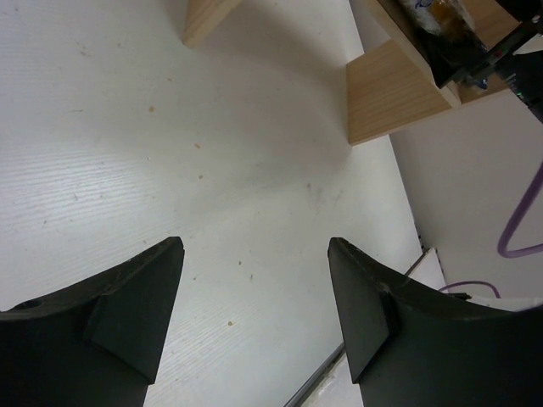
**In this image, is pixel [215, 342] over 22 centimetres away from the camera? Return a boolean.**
True

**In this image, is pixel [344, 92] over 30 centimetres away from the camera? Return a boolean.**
True

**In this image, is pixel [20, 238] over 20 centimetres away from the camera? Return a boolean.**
True

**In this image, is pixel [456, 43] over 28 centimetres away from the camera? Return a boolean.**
True

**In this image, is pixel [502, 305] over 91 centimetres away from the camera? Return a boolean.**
False

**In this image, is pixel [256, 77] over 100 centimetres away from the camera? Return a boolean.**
False

